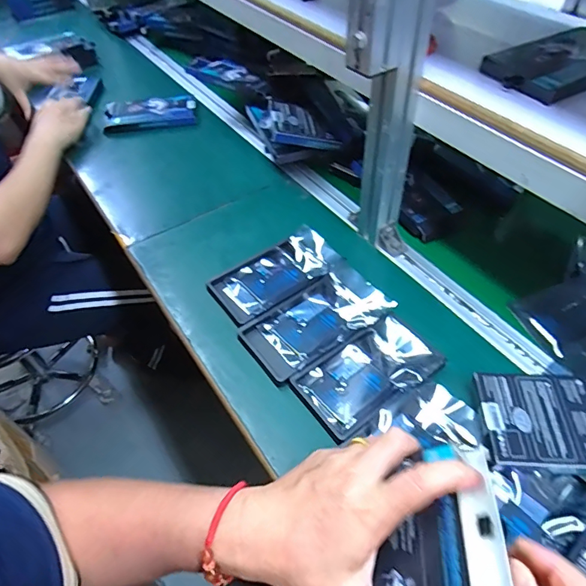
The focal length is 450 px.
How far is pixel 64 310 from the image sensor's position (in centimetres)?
93.0

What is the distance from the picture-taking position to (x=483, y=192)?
0.716m

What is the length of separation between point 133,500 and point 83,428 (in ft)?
3.597

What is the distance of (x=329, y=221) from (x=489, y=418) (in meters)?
0.368

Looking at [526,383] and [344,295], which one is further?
[344,295]

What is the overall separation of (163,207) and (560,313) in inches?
23.29

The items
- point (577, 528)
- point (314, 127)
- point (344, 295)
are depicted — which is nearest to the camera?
point (577, 528)

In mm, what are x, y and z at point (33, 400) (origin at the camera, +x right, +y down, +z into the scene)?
(-710, 295, 1237)

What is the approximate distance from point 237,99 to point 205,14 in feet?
1.323

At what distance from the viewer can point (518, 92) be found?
48.1 centimetres

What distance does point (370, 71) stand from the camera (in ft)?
1.506

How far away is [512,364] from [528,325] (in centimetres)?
6.0

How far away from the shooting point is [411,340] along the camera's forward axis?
54.1 centimetres

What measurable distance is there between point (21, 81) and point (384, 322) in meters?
0.910

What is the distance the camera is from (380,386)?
506mm

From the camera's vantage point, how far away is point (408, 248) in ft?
2.135

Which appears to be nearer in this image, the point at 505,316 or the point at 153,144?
the point at 505,316

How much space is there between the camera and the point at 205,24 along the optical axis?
1.057m

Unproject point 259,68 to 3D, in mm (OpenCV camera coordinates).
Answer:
(-73, -487, 976)

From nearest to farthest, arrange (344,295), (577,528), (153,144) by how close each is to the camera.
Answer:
(577,528)
(344,295)
(153,144)

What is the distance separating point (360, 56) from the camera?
45.7 centimetres

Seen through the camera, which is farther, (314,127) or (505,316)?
(314,127)

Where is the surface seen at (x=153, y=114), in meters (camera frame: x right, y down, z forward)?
(-0.282, -0.362, 0.914)
